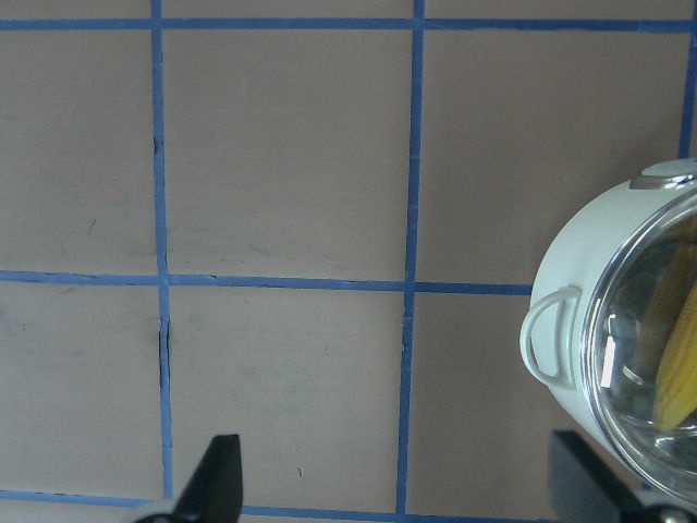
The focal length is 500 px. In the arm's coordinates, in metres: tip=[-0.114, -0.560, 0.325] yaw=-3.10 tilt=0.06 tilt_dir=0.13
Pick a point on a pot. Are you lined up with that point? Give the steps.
Pot: pixel (566, 262)
Where the gripper would land: (386, 285)
Gap right in the image: about 0.138 m
Gap up in the image: about 0.031 m
Image right, in the arm's axes = (cos(yaw), sin(yaw)) = (cos(-3.10), sin(-3.10)) = (-0.999, -0.042)
Image up, in the arm's axes = (-sin(yaw), cos(yaw)) = (0.042, -0.999)
Move = gap right * image right + gap up * image up = 0.138 * (-0.999, -0.042) + 0.031 * (0.042, -0.999) = (-0.137, -0.037) m
New position = tip + move = (-0.114, -0.560) + (-0.137, -0.037) = (-0.251, -0.597) m
Distance to move = sqrt((-0.137)^2 + (-0.037)^2) = 0.142 m
Lined up (within 0.02 m)? 0.142 >= 0.02, so no
